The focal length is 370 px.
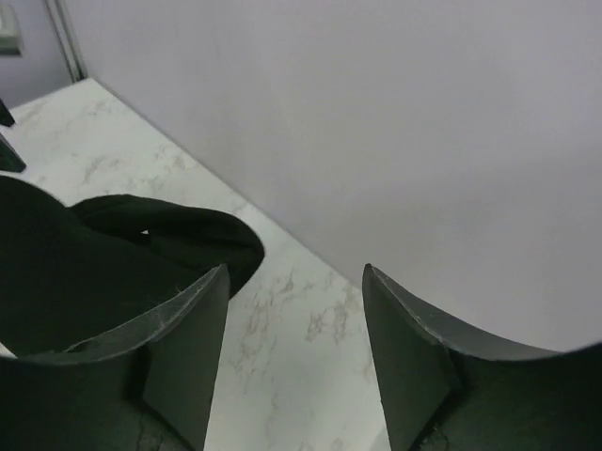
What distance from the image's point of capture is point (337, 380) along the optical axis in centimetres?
56.1

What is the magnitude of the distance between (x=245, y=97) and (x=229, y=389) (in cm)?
42.9

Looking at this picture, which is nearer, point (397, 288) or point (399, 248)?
point (397, 288)

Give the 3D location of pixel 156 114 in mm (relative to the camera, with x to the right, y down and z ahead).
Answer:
(-292, -230, 749)

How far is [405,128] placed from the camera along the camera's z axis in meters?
0.412

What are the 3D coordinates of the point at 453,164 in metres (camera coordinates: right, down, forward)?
(0.169, -0.067, 0.401)

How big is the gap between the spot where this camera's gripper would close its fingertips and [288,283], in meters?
0.494

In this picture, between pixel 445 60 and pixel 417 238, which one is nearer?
pixel 445 60

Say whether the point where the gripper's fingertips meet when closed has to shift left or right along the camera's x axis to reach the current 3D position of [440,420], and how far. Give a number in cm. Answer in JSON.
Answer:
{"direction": "right", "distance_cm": 3.0}

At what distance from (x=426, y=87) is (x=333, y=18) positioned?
12.4 cm

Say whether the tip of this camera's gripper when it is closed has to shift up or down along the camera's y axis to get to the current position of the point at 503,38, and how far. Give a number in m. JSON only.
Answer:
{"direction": "up", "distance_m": 0.179}

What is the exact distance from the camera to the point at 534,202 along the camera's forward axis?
368mm

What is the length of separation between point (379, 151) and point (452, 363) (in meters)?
0.412

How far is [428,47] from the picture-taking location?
1.136 feet

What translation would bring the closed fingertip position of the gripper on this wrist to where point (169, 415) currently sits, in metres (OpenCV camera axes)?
(-0.028, 0.023, -0.064)

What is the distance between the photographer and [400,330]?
9.9cm

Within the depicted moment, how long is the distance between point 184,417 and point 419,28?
0.370m

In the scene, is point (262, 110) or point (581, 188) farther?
point (262, 110)

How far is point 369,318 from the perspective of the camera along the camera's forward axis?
0.470 ft

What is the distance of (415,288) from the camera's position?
0.565 m

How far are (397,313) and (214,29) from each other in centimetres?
52.2

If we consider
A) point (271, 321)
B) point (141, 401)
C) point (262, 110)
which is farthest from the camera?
point (271, 321)

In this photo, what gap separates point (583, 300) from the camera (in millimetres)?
397

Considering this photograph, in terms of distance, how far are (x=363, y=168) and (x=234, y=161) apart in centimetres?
27.7

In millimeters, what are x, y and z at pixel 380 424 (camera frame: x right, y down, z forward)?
(120, 292, 538)

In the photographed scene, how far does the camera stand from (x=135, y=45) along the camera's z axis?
2.129ft

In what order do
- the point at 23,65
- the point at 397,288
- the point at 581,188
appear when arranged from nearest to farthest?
the point at 397,288 < the point at 581,188 < the point at 23,65
